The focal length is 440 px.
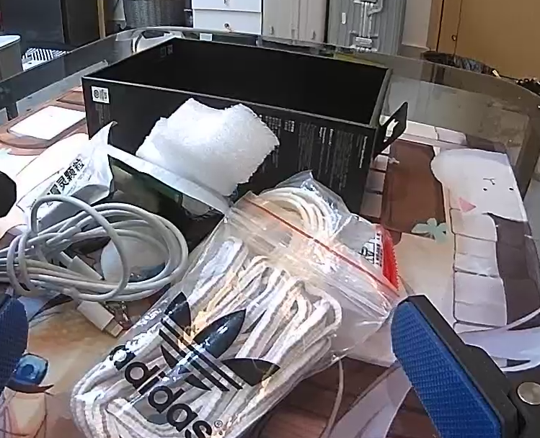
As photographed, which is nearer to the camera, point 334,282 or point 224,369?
point 224,369

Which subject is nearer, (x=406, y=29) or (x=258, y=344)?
(x=258, y=344)

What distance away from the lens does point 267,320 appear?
0.146 m

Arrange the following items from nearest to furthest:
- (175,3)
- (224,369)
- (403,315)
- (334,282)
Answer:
(403,315), (224,369), (334,282), (175,3)

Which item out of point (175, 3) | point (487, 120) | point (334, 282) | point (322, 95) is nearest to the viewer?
point (334, 282)

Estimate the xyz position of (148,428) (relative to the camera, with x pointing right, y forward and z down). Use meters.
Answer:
(-0.035, 0.123, 0.066)

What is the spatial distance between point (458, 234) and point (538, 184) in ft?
0.462

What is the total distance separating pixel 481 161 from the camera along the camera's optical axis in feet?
1.163

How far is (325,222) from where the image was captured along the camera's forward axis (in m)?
0.181

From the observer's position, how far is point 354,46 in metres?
1.872

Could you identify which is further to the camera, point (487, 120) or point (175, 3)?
point (175, 3)

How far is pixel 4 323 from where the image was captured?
8.7 cm

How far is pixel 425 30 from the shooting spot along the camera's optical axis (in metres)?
2.208

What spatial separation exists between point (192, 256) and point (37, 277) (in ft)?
0.231

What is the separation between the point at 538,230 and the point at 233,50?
0.867 ft

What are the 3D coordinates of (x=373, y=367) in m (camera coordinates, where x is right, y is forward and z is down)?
(0.046, 0.182, 0.065)

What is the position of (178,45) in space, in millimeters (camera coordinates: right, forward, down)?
(-72, 331, -139)

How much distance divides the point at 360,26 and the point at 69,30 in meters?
1.534

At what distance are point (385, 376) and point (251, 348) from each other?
2.85 inches

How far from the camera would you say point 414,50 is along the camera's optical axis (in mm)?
2224

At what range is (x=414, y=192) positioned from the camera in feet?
0.993

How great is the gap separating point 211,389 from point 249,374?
0.042 feet

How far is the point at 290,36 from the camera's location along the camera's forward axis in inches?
75.74
